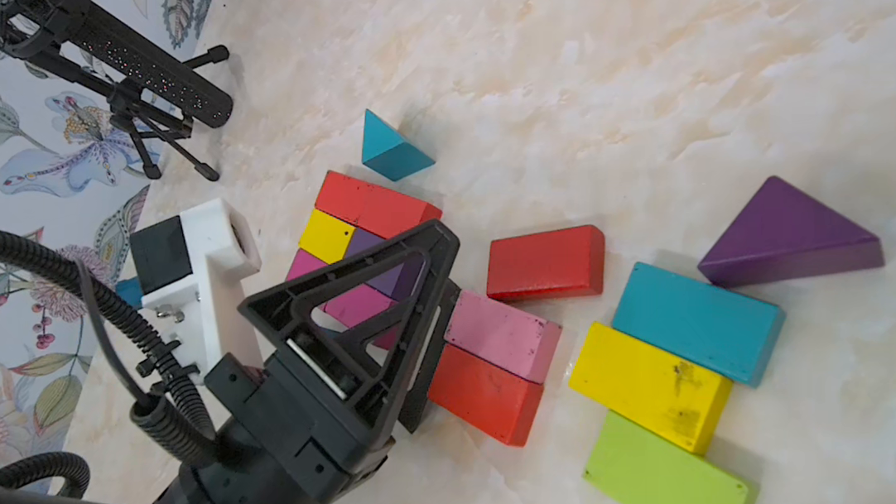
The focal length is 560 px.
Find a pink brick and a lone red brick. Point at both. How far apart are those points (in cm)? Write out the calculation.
Pink brick: pixel (500, 335), depth ≈ 27.9 cm
Lone red brick: pixel (545, 261), depth ≈ 27.5 cm
Difference in the image plane ≈ 4.1 cm
Depth difference = 27.9 - 27.5 = 0.4 cm
Distance = √(difference in the image plane² + depth difference²) = √(4.1² + 0.4²) = 4.1 cm
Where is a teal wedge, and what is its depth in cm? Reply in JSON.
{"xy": [395, 148], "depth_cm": 35.3}
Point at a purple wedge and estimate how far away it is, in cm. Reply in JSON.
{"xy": [787, 234], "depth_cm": 19.6}
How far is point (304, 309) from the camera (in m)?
0.20
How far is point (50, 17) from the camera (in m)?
0.44
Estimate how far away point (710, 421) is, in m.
0.22
